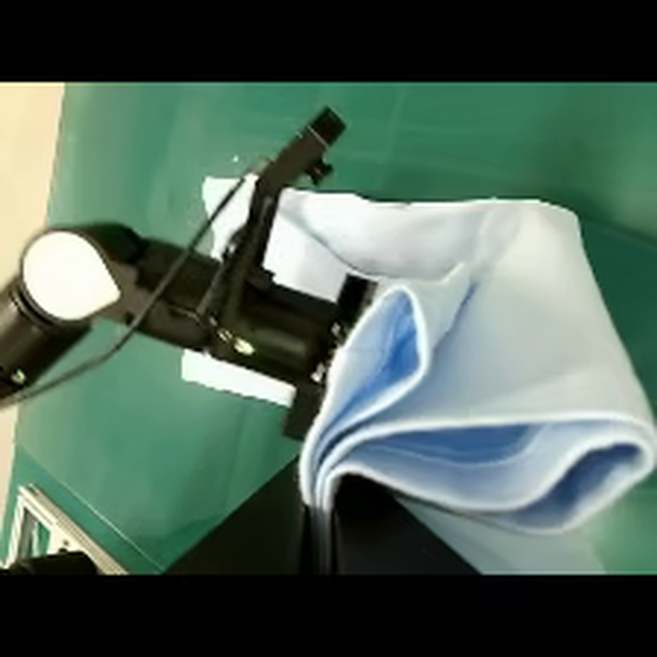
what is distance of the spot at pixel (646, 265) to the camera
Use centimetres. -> 39 cm
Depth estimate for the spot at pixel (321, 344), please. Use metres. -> 0.42 m
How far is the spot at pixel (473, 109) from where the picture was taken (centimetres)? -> 46 cm
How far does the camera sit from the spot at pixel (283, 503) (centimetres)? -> 13 cm
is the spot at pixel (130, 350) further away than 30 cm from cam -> yes
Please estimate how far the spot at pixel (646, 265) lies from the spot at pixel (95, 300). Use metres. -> 0.33 m
